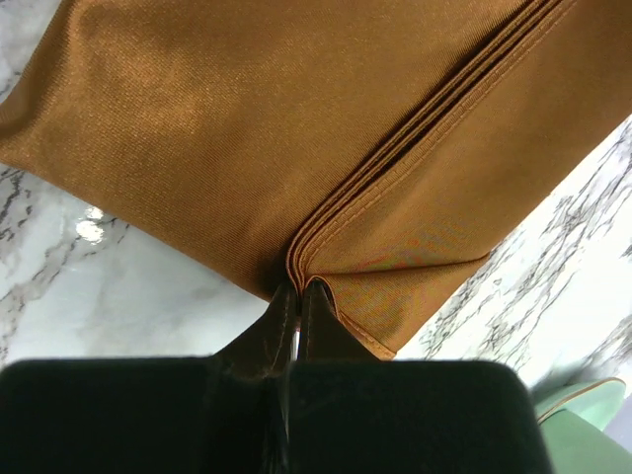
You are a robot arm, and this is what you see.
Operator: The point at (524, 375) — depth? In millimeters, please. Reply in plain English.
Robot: In camera coordinates, the point at (524, 375) has a depth of 301 mm.
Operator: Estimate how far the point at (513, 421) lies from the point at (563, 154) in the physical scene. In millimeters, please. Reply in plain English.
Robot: Going straight from the point at (563, 154) to the point at (513, 421) covers 176 mm.
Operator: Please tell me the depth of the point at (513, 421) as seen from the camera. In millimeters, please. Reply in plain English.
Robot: The point at (513, 421) is at a depth of 30 mm.
